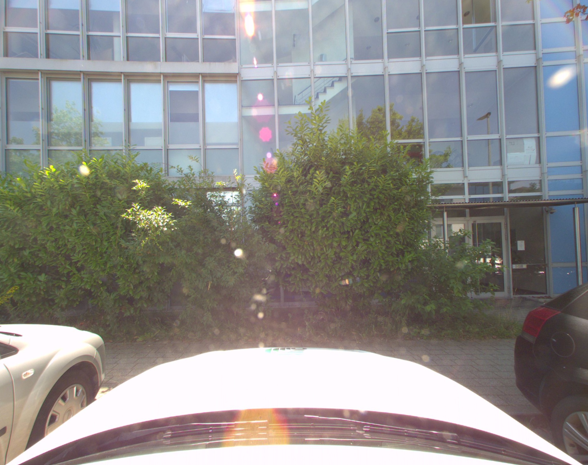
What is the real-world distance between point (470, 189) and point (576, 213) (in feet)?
10.4

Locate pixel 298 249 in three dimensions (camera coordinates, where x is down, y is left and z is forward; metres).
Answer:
(0.28, -0.06, 4.47)

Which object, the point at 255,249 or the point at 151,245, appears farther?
the point at 255,249

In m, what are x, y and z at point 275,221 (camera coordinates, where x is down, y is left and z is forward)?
(-0.19, 0.35, 4.79)

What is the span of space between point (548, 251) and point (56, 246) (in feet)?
41.5

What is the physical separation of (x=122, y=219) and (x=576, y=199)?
1257 centimetres

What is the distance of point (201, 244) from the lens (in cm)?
408

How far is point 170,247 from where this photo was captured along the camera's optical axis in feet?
12.2

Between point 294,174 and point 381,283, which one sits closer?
point 294,174

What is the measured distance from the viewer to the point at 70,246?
4063 millimetres

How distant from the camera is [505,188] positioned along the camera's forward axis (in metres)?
8.77

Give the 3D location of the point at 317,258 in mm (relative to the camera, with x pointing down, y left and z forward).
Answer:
(438, -389, 4398)

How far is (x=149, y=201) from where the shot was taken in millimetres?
4414

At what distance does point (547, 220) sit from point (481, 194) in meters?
2.14

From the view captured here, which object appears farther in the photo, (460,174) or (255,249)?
(460,174)

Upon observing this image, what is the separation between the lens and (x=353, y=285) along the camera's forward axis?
14.9ft

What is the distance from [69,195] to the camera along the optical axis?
158 inches

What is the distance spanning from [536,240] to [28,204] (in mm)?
13174

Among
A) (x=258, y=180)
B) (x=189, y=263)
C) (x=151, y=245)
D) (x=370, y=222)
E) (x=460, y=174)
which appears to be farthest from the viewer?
(x=460, y=174)

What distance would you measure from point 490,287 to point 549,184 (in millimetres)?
6657

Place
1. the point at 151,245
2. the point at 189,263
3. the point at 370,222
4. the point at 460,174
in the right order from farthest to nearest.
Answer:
the point at 460,174 > the point at 370,222 > the point at 189,263 > the point at 151,245

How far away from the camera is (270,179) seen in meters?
5.04

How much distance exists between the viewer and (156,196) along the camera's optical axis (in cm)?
472
